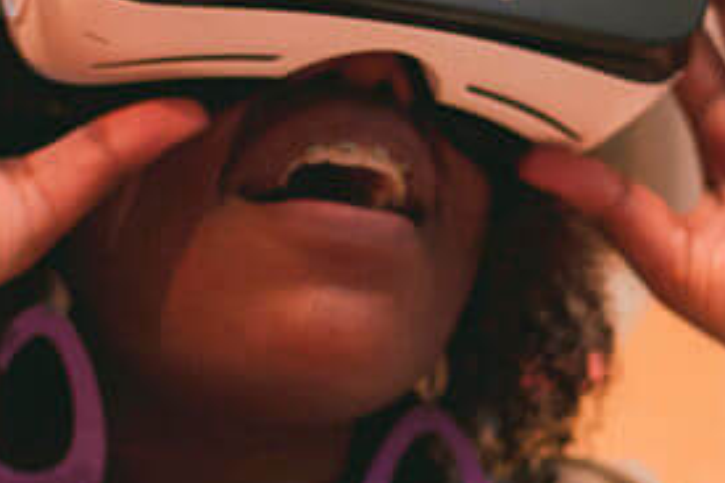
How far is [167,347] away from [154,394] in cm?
6

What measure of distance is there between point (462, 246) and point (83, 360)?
206mm

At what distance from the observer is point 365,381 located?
669 mm

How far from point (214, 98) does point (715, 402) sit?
72 centimetres

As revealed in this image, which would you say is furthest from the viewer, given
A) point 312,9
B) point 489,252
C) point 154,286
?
point 489,252

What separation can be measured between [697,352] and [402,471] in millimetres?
471

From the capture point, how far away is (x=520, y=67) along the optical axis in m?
0.61

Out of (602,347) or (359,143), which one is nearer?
(359,143)

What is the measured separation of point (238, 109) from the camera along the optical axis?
0.65m

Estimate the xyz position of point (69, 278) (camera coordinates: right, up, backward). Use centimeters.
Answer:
(-16, -2, -73)

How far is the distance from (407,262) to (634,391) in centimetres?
63

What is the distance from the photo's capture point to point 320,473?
77 centimetres

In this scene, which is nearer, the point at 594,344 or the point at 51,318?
the point at 51,318

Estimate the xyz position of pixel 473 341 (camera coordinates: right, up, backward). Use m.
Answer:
(0.07, -0.07, -0.91)

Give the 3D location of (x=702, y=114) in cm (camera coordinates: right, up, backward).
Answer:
(20, 8, -81)

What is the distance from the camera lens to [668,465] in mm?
1227

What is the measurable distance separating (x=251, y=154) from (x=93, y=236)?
0.36 ft

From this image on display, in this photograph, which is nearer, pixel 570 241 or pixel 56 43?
pixel 56 43

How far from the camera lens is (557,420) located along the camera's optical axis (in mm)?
897

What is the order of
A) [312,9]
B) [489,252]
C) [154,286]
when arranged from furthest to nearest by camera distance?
[489,252] → [154,286] → [312,9]

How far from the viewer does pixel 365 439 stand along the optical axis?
32.7 inches

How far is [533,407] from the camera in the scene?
889 mm

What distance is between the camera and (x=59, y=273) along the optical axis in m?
0.75
